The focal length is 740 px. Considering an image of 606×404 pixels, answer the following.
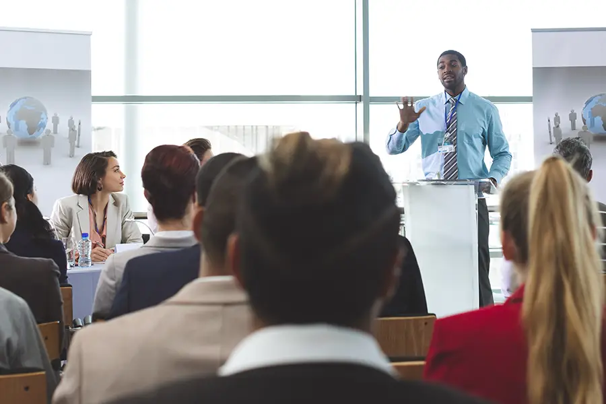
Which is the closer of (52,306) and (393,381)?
(393,381)

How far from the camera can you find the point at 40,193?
706 cm

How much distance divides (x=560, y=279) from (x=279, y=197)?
0.95 m

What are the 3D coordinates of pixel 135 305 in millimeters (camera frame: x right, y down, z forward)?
(-498, 306, 2199)

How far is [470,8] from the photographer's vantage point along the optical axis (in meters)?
8.32

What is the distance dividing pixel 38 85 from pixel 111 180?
7.53 feet

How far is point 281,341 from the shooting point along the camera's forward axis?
65 cm

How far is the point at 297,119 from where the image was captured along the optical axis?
27.9ft

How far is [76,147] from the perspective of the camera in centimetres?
716

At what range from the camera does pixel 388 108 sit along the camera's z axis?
841 centimetres

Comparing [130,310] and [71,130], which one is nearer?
[130,310]

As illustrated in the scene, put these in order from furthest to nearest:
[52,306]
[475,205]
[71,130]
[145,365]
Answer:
[71,130], [475,205], [52,306], [145,365]

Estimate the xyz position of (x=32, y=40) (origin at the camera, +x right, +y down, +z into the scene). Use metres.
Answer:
(-2.58, -1.54, 7.07)

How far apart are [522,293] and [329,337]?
1003mm

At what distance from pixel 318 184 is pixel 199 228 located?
1081 mm

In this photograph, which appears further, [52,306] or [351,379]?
[52,306]

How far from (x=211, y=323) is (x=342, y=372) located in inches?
32.0

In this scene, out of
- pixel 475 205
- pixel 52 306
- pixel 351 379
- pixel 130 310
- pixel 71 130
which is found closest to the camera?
pixel 351 379

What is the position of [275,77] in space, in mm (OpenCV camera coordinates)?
(-313, -1393, 8320)

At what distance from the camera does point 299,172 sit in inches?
25.6

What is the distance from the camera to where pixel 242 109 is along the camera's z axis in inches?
330

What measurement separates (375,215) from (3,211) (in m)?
2.73

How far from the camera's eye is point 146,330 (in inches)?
53.9
